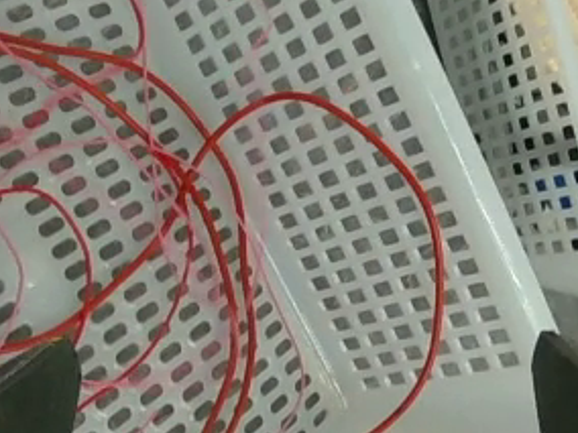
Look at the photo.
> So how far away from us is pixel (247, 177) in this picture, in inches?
13.4 in.
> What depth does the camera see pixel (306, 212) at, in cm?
33.5 cm.
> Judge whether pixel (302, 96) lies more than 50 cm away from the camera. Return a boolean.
False
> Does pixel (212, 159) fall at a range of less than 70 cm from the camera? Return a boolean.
True
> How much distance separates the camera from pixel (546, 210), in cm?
37.8 cm.
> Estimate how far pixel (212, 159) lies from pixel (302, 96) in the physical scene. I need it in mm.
54 mm.
